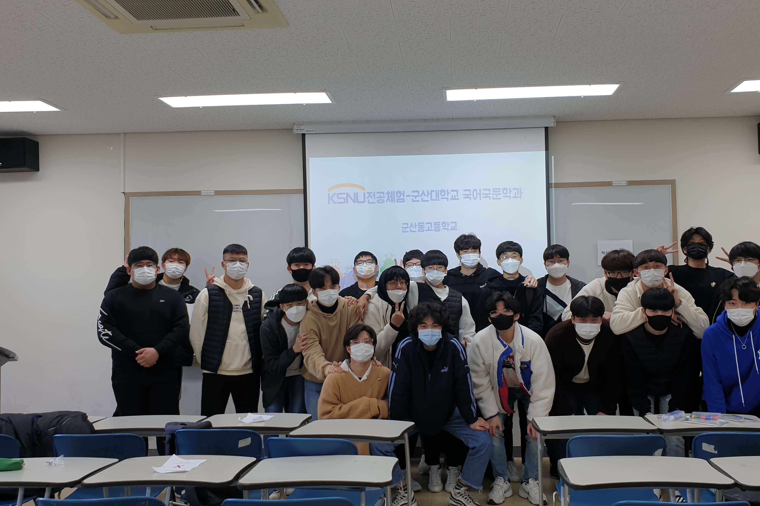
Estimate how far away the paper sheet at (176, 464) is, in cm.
283.7
